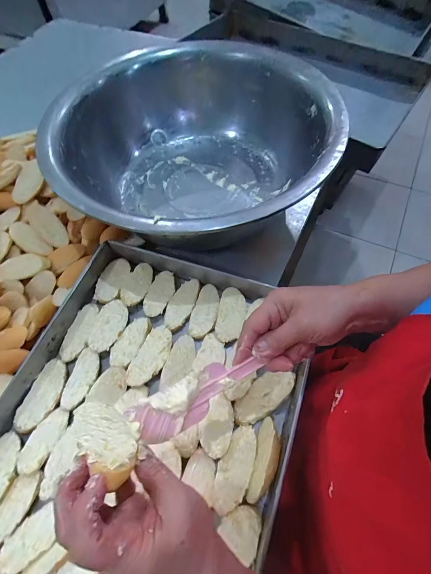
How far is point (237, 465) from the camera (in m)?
0.33
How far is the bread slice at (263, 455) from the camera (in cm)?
34.0
